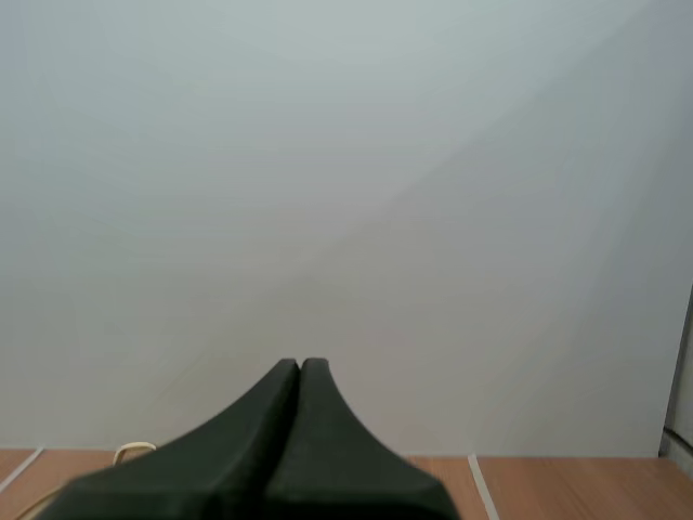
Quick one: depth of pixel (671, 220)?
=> 49 centimeters
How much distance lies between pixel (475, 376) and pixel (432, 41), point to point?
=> 40 centimeters
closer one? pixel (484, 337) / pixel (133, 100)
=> Pixel (133, 100)
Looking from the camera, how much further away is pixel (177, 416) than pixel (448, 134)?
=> 11 centimeters
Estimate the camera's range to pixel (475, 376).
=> 54 centimeters
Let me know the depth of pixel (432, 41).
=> 44 centimeters
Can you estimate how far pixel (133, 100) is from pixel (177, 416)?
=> 41 centimeters
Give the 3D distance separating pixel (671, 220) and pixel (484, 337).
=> 26 centimeters
